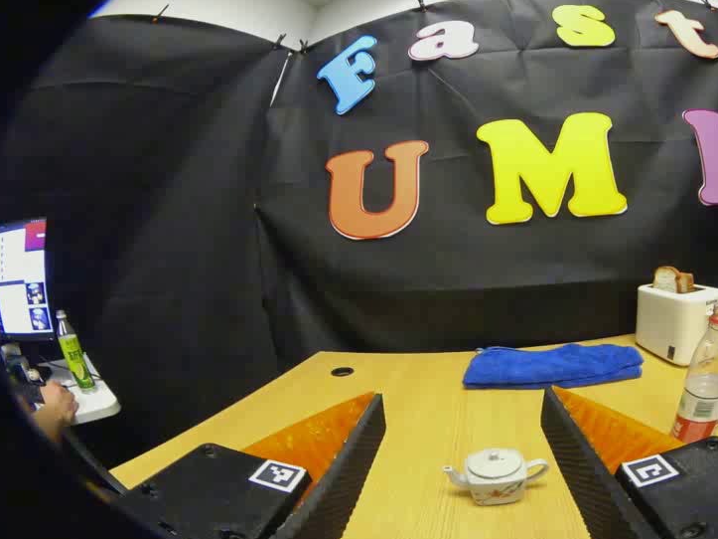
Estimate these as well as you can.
Input: Based on this photo, what's the distance between pixel (446, 254) and pixel (405, 268), in cm? Just the number.
Output: 10.8
Input: How much is the distance from the small white teapot @ (497, 476) to pixel (487, 98), in cm? Just the number.
Output: 87.2
Input: Locate a white toaster and estimate the distance from the camera (cm).
Output: (678, 321), 31.8 centimeters
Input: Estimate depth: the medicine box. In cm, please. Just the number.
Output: not in the image
